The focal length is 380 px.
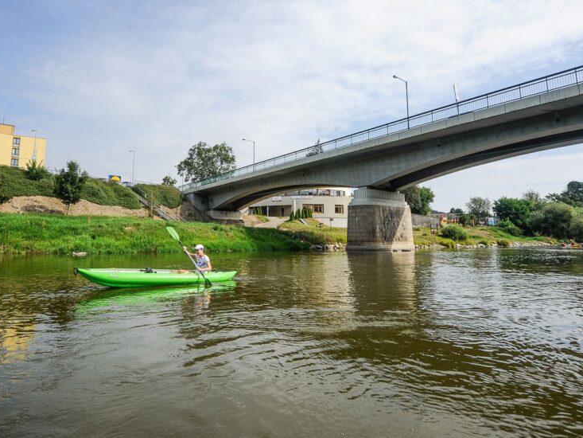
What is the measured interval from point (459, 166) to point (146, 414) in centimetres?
3528

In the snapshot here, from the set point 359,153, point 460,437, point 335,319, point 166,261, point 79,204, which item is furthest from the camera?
point 79,204

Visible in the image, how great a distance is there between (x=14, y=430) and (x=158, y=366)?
184 centimetres

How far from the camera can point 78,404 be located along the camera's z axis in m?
3.79

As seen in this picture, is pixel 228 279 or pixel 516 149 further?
pixel 516 149

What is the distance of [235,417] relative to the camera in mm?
3621

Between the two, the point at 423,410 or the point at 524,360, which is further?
the point at 524,360

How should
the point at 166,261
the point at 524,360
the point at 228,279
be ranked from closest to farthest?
the point at 524,360, the point at 228,279, the point at 166,261

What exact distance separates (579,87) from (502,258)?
12.7 m

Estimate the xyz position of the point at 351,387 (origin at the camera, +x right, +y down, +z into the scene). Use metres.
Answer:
(0.70, 1.96, 4.44)

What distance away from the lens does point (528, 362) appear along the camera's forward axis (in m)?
5.47

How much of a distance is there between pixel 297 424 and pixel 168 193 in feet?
202

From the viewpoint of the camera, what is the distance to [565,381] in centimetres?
479

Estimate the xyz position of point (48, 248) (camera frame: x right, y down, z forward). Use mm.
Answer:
(-17125, 2043, 26079)

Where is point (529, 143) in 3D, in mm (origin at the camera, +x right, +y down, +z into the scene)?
(17752, -5621, 29093)

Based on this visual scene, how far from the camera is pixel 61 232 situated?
28.3 meters

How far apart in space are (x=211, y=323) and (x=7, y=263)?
54.3 feet

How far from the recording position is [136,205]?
54934mm

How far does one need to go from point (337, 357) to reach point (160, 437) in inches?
115

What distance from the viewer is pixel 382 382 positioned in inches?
181

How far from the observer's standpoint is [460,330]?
7.21m

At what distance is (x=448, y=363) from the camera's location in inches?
210

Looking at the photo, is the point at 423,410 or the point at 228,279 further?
the point at 228,279
